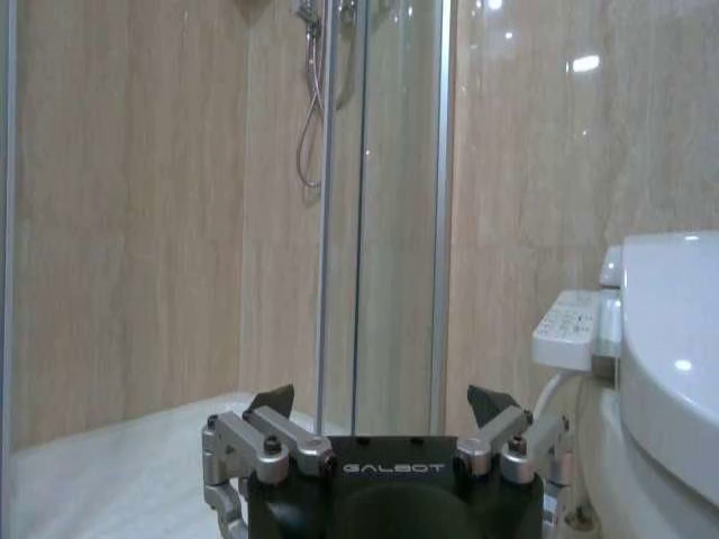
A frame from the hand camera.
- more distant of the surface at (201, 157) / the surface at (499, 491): the surface at (201, 157)
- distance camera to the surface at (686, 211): 70.7 cm
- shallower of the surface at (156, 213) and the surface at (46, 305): the surface at (46, 305)
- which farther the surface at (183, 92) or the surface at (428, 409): the surface at (183, 92)
